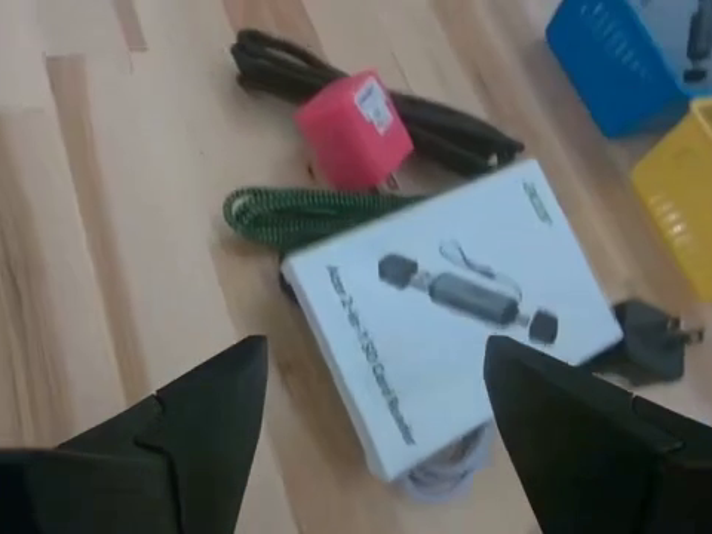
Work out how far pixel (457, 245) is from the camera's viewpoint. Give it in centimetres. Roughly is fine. 19 cm.
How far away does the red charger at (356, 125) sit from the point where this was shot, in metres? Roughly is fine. 0.20 m.
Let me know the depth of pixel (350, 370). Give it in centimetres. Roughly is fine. 17 cm.
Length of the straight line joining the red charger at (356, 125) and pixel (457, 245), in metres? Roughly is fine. 0.06 m.
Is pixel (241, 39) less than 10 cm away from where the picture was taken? No.
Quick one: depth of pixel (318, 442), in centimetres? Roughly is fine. 18 cm.
